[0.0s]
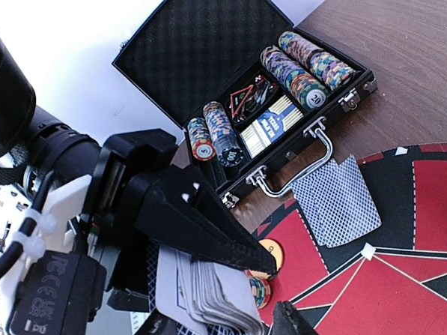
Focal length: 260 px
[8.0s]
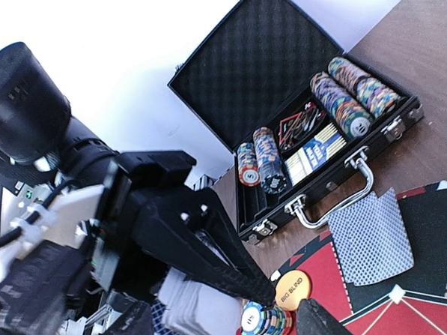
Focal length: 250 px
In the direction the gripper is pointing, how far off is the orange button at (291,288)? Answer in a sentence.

The fingertips would draw even with the orange button at (291,288) after a forward move of 12.6 centimeters.

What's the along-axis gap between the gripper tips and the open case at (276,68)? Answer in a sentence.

Counting only the direction the gripper points, the open case at (276,68) is ahead of the jaw tips by 41.6 centimeters.

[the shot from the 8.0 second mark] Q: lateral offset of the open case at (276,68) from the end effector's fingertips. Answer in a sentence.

Centering the tool tip on the open case at (276,68) calls for a sideways translation of 10.4 centimeters to the right.

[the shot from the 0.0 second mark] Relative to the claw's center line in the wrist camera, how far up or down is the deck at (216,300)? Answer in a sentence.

In the gripper's frame, the deck at (216,300) sits relative to its pointing line, up or down, at 0.5 centimeters up.

